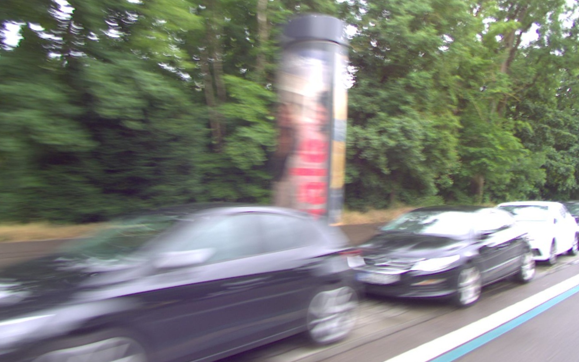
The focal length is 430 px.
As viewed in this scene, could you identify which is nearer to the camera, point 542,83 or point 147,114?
point 147,114

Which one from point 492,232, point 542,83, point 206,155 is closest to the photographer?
point 492,232

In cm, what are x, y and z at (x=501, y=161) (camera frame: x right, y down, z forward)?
(1153, -98, 2504)

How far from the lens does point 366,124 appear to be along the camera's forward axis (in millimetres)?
19015

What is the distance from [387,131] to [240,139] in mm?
5988

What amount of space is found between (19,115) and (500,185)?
84.1 ft

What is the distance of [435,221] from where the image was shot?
27.5 feet

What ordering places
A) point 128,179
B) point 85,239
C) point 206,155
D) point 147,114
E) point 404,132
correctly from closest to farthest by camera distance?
1. point 85,239
2. point 147,114
3. point 128,179
4. point 206,155
5. point 404,132

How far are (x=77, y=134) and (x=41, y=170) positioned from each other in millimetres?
1344

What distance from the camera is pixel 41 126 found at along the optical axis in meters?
9.01

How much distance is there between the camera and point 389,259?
629cm

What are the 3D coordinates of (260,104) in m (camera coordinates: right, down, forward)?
(-1.00, -2.42, 14.38)

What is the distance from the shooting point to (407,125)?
16382 mm

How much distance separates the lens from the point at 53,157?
10.4 metres

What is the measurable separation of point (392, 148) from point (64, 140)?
11775 mm

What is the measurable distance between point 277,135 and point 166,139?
418cm

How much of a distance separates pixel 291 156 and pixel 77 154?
17.0 ft

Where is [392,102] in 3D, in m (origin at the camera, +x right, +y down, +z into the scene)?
(3.98, -2.95, 17.60)

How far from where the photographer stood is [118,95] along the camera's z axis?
33.0 feet

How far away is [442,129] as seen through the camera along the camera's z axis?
18.8 meters

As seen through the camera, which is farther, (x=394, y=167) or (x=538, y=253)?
(x=394, y=167)

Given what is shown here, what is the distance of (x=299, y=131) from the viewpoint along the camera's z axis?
8811mm

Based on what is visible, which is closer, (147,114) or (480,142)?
(147,114)
